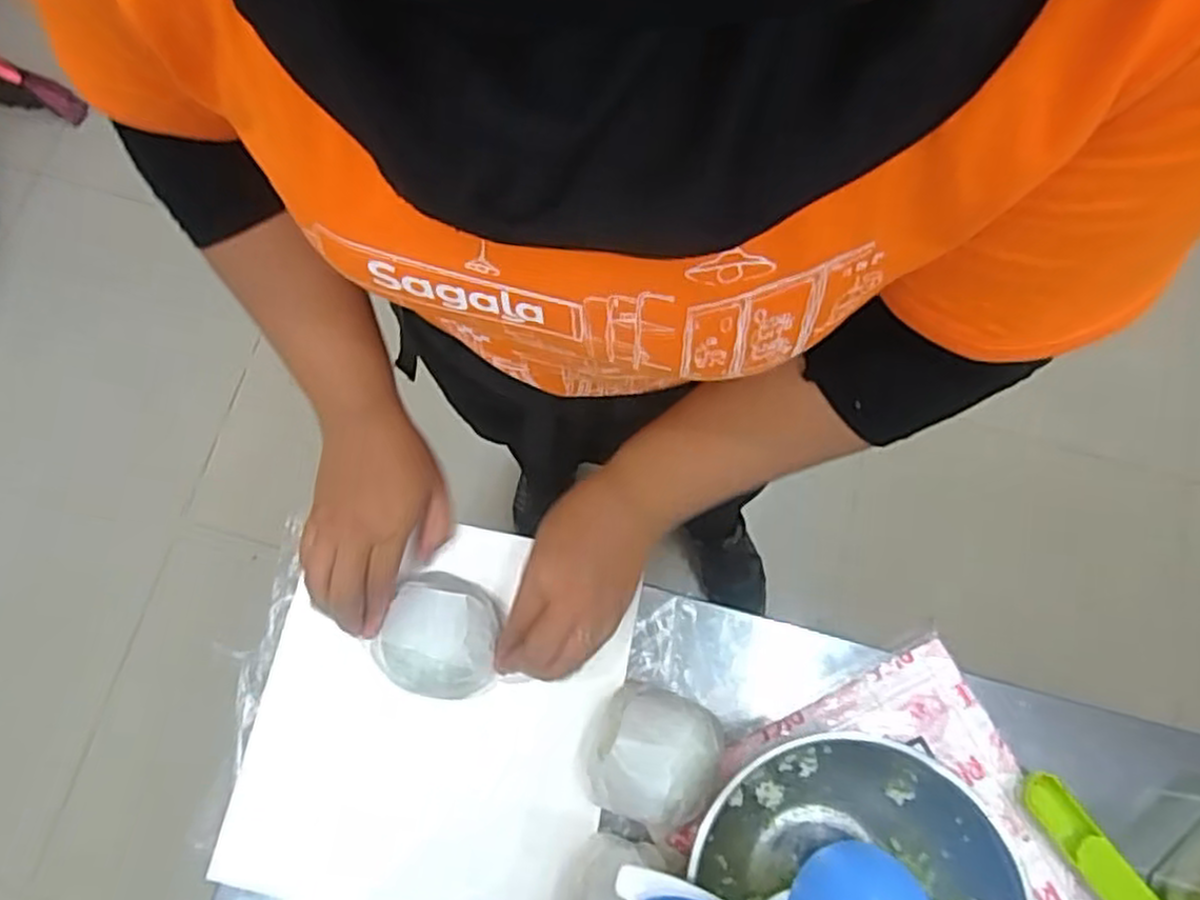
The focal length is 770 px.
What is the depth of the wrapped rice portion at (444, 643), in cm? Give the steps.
Edge pixels: (372, 640), (496, 640)
Real size ≈ 8.6 cm
Size in the image = 496 - 372 = 124 px
Distance from the camera = focal length × real size / size in the image = 770 × 8.6 / 124 = 53.4 cm
